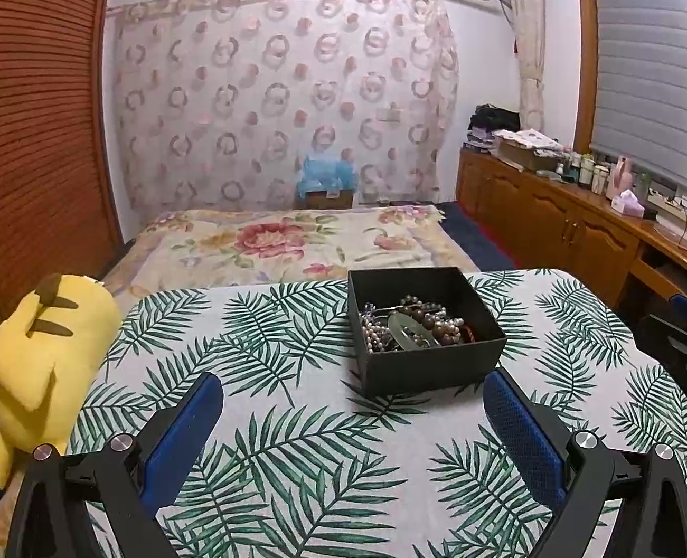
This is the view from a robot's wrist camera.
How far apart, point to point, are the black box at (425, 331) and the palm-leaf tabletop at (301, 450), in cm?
17.2
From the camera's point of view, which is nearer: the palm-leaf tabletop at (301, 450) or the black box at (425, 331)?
palm-leaf tabletop
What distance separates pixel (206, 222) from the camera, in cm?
130.2
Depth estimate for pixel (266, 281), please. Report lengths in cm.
96.5
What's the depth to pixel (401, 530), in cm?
17.0
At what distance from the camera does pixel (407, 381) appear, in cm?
26.7
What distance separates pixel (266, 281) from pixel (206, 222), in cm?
55.2
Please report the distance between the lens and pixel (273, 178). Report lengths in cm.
205.7
